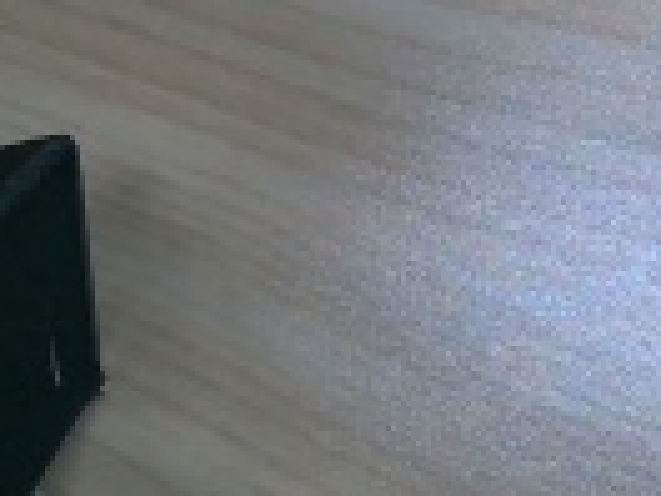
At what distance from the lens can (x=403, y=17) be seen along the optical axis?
0.117 meters

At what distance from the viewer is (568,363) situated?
10.2 centimetres

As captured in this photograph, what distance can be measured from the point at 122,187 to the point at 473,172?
0.116 ft

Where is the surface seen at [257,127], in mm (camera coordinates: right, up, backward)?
(-7, 13, -113)

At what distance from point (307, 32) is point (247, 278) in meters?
0.028

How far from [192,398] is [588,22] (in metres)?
0.057

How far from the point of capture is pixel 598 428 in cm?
9.9

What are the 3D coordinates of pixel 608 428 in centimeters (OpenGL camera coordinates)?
(2.5, -1.6, -9.9)

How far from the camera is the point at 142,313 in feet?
0.352

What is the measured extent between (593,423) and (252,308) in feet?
0.110

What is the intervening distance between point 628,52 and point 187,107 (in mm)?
47

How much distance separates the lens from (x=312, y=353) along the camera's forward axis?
0.104 metres

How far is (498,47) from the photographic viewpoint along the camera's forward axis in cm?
11.5

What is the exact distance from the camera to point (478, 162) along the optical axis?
0.110 meters

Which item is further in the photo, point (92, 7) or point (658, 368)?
point (92, 7)

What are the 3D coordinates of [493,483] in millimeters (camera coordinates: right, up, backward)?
(15, -21, -98)

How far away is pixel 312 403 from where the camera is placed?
0.102 m

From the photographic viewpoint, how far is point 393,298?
0.105 metres
